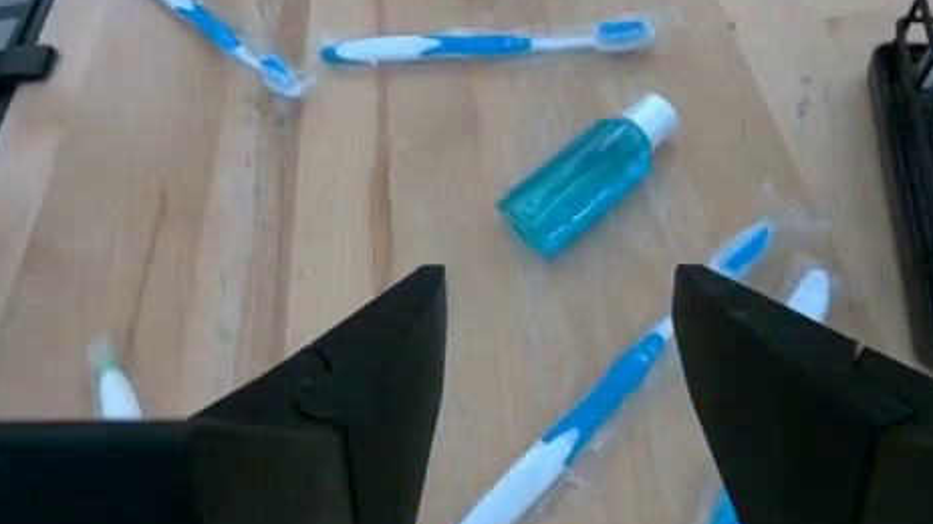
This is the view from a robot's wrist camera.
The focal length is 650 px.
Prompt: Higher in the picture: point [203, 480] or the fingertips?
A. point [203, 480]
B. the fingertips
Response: B

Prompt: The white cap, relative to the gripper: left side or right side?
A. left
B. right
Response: B

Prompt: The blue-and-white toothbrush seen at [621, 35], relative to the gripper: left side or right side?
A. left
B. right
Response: B

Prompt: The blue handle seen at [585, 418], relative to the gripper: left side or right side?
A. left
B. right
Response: B

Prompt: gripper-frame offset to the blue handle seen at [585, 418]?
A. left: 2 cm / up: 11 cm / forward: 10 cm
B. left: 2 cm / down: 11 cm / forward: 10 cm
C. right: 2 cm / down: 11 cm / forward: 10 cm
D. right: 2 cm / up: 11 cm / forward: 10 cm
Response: C

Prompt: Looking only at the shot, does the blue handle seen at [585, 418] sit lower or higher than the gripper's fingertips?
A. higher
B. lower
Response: B

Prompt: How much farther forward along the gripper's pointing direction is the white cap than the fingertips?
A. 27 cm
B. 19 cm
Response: B

